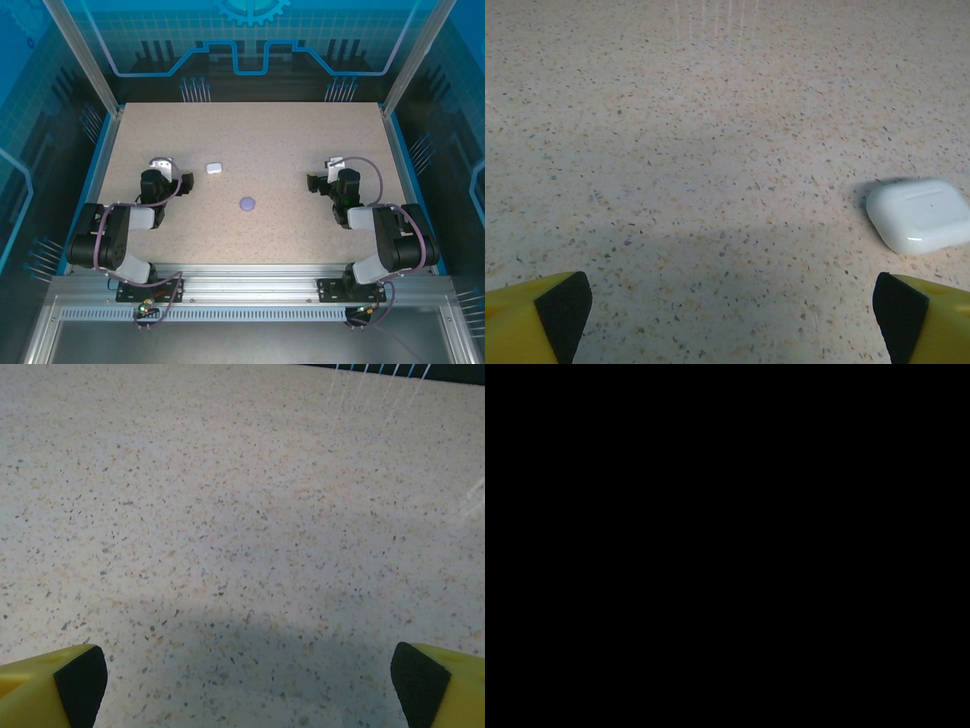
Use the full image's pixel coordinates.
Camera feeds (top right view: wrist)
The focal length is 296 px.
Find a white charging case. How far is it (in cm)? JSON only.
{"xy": [919, 215], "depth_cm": 16.8}
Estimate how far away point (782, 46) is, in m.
0.302
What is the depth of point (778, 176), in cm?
20.1
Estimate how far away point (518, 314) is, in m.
0.064
